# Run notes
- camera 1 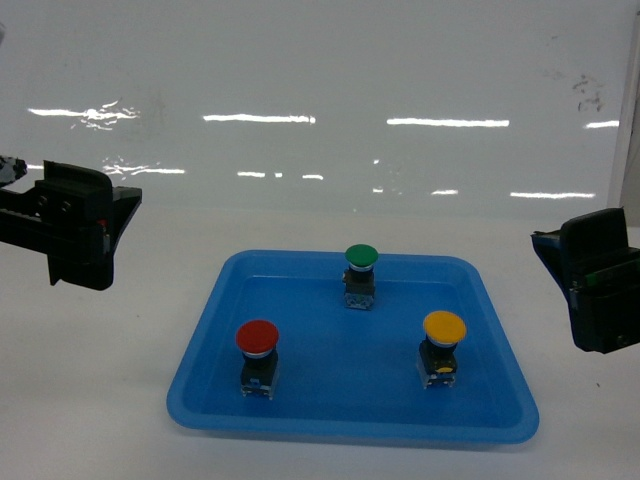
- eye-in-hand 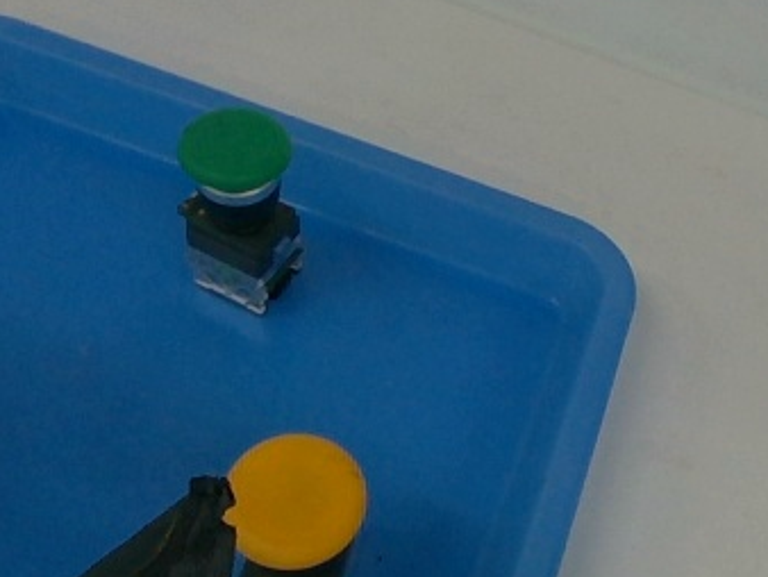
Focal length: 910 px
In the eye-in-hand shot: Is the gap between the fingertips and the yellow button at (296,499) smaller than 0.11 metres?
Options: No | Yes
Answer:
No
